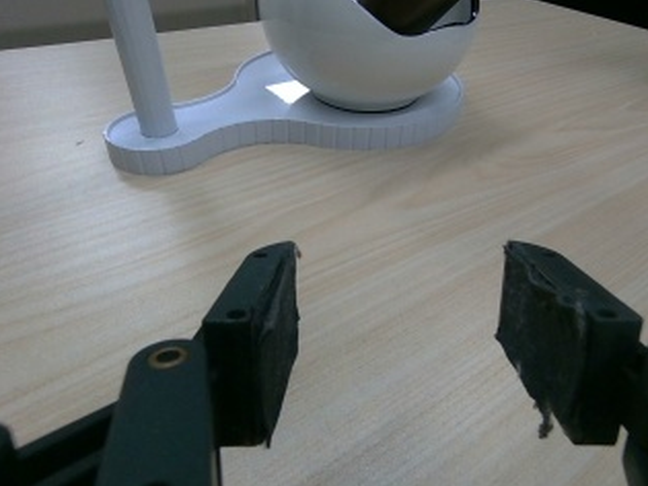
which one is more distant the point at (603,165) or the point at (484,36)
The point at (484,36)
What is the depth separation between the point at (249,470) and the point at (361,108), the farther of the two? A rough figure will do.
0.15 metres
What's the distance from my viewpoint to the point at (99,182)? A rough figure will do.
0.25 metres
How far back from the lens is the point at (616,338)? A rough figure will do.
0.07 metres
Is the point at (167,379) more than 0.15 metres from where the picture was taken? (yes/no)
No
